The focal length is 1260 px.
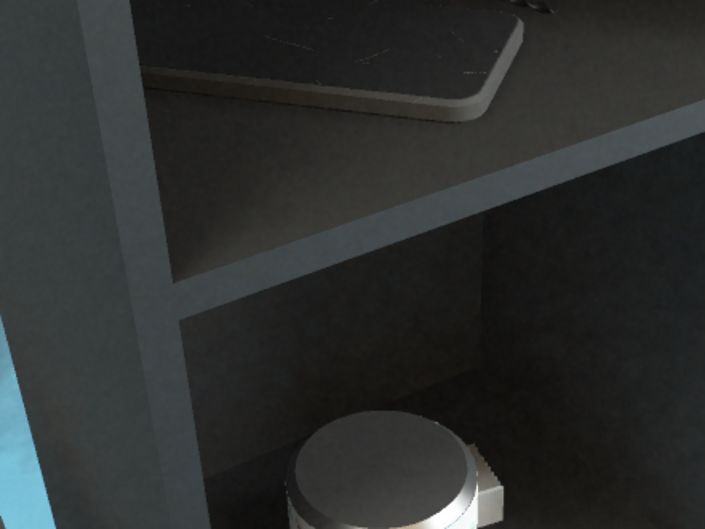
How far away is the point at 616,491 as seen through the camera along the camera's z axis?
24.27 inches

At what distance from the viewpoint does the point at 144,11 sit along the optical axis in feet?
1.471

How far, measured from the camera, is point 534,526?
0.599 meters

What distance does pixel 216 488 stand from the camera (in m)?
0.629

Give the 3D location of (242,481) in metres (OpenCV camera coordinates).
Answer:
(-0.056, 0.110, 0.632)

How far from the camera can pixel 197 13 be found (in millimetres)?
445

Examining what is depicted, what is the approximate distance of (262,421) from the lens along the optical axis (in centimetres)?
63.7

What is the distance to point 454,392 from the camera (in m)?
0.684

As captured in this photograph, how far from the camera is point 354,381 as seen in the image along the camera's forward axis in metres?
0.657

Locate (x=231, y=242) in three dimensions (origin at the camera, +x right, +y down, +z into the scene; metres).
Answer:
(-0.033, -0.006, 0.337)

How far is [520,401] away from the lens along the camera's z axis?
0.674 metres
